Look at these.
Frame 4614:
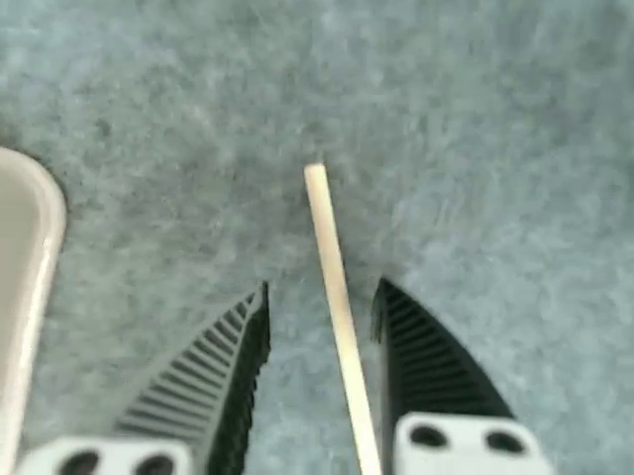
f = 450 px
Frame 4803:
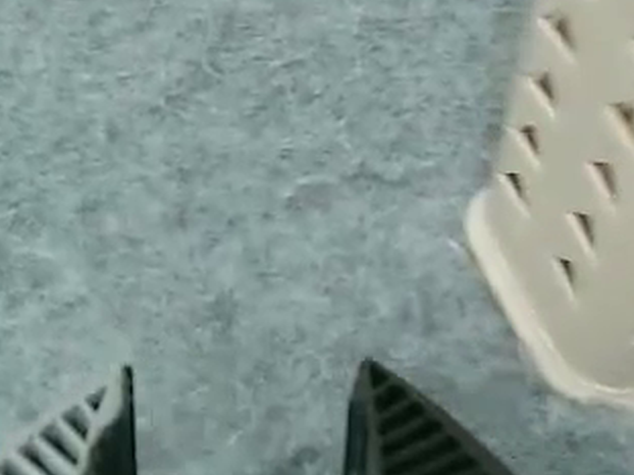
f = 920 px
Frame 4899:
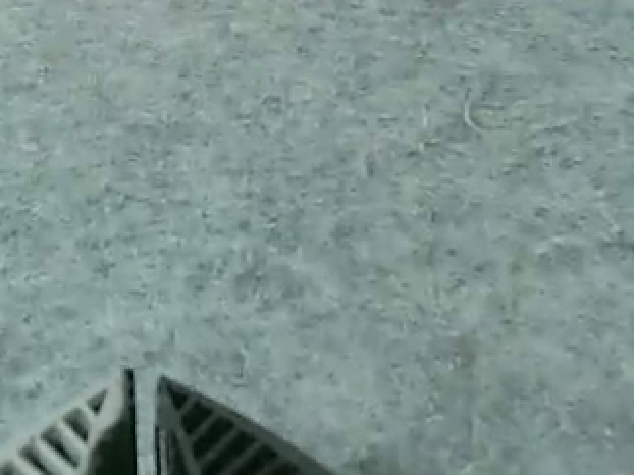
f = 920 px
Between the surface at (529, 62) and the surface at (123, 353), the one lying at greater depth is the surface at (529, 62).
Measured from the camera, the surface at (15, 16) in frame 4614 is six inches away.
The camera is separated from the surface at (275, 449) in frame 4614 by six inches.
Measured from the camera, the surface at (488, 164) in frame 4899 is ten inches away.
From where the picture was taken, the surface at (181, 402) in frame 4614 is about three inches away.
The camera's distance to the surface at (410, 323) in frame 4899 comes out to nine inches.
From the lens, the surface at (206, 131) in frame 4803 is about ten inches away.
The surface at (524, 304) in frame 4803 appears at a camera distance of eight inches.
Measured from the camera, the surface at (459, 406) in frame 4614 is three inches away.
